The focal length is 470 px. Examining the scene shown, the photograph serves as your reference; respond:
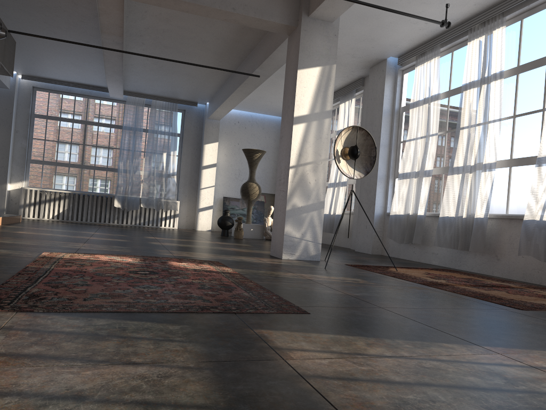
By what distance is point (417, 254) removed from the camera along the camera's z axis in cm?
844

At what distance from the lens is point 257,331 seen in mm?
2334

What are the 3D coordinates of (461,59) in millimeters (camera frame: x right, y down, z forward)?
(2822, -2611, 7921)

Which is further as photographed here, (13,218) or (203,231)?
(203,231)

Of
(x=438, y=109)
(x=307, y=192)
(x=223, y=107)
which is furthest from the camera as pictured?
(x=223, y=107)

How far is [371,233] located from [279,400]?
829 cm

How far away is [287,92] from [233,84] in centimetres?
459

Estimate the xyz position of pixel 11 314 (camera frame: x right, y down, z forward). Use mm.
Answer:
(-1356, 476, 2278)

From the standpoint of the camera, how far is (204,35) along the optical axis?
29.9 feet

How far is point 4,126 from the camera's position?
42.3ft

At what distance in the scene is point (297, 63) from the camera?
6.74 m

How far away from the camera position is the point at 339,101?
1242 cm

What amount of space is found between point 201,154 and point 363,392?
1386 cm

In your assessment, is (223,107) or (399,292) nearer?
(399,292)

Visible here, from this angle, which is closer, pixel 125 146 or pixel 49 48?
pixel 49 48

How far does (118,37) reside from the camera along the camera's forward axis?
8228 mm

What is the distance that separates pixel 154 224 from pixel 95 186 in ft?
6.73

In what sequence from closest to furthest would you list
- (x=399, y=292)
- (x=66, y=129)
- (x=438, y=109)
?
(x=399, y=292)
(x=438, y=109)
(x=66, y=129)

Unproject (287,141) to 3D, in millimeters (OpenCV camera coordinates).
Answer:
(-88, -1080, 6888)

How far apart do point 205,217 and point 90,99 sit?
4825 millimetres

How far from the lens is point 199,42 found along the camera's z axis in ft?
31.3

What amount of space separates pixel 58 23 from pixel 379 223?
7.39 m

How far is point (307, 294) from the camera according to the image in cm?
364
